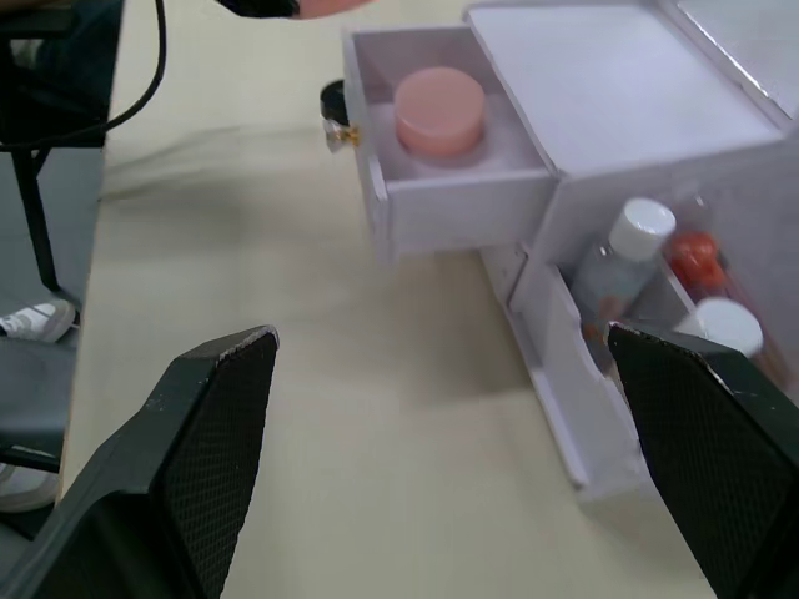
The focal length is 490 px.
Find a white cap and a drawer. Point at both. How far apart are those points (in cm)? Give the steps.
White cap: at (644, 225), depth ~ 21.6 cm
Drawer: at (483, 199), depth ~ 23.1 cm
Gap across the image ~ 7.1 cm
Depth gap = 23.1 - 21.6 = 1.5 cm
Distance = sqrt(gap across the image**2 + depth gap**2) = sqrt(7.1**2 + 1.5**2) = 7.3 cm
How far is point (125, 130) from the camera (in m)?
0.405
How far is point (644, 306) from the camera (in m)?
0.236
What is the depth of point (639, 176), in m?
0.224
